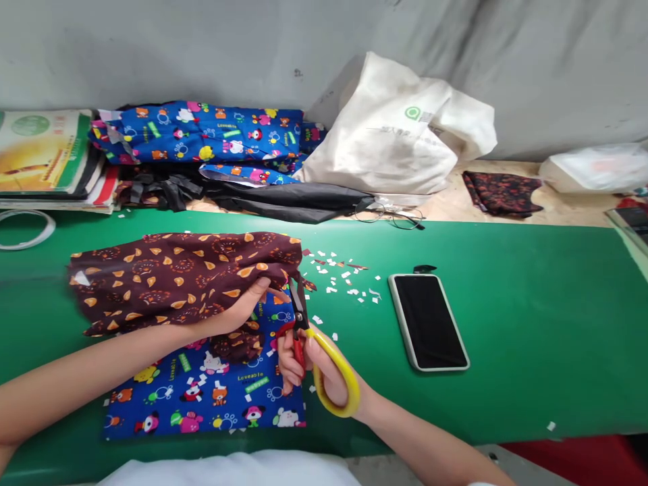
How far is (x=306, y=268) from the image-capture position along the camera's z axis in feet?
1.123

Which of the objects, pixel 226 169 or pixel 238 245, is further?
pixel 226 169

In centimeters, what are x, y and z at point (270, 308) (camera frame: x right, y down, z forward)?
(-7.1, 11.7, 28.2)

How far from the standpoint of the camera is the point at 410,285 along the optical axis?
384 mm

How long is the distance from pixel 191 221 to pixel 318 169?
23.8 cm

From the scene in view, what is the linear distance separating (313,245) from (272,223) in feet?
0.279

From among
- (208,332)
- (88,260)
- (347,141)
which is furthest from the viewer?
(347,141)

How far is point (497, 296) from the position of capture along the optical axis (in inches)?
17.55

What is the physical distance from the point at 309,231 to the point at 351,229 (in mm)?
76

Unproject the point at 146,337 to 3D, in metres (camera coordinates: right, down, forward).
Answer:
(-0.176, 0.130, 0.179)

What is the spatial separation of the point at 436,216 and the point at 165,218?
1.625 ft

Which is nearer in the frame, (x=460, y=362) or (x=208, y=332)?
(x=208, y=332)

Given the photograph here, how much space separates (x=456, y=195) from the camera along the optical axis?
54.1cm

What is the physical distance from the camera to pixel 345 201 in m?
0.385

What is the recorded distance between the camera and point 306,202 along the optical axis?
0.364 m

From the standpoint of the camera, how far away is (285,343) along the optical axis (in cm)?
23.3

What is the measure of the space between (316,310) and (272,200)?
235 mm

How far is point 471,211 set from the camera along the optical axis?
533mm

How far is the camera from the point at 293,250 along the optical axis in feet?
0.716

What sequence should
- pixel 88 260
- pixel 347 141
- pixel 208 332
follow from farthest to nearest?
pixel 347 141 → pixel 88 260 → pixel 208 332

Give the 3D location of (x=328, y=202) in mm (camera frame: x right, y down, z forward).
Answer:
(6, -89, 377)

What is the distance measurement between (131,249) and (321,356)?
0.982ft

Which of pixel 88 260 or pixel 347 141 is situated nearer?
pixel 88 260
